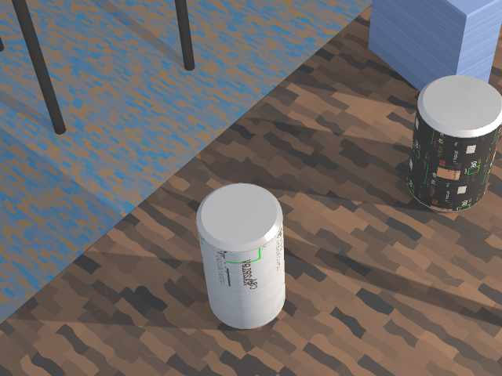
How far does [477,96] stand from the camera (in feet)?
2.43

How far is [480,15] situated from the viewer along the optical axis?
30.99 inches

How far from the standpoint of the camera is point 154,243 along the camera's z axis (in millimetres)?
795

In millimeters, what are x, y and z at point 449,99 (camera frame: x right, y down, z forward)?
(169, -75, 739)

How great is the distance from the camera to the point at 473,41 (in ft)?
2.66

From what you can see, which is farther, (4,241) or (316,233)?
(4,241)

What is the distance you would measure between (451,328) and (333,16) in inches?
69.44

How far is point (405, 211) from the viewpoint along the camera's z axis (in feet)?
2.63

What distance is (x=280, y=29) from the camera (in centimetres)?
236.0

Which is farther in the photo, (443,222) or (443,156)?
(443,222)

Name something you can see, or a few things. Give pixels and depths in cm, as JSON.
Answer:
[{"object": "can", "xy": [242, 254], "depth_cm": 64.3}]

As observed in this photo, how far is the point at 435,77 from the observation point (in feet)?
2.83

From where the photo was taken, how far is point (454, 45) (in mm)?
811

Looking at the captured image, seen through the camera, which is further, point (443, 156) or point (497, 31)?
point (497, 31)

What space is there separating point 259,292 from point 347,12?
1815 mm

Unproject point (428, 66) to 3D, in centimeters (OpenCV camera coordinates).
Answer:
(17.7, -12.2, 86.3)

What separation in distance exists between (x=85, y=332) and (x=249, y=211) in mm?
193

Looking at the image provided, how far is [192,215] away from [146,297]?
97mm
